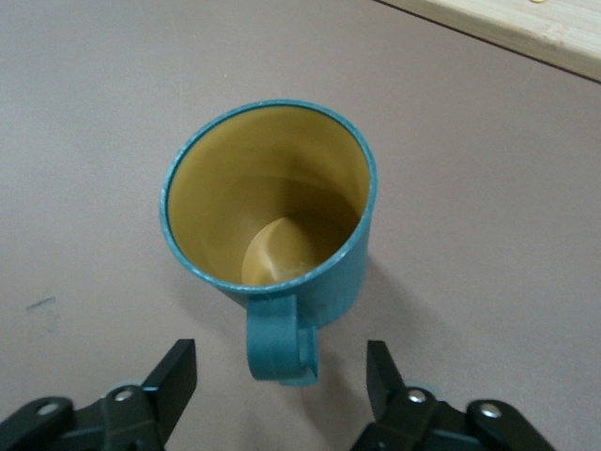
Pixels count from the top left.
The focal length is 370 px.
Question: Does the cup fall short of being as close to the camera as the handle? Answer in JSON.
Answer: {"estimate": "yes"}

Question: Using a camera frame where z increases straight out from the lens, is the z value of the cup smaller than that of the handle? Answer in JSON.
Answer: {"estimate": "no"}

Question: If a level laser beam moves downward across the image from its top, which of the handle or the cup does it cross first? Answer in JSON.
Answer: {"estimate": "the cup"}

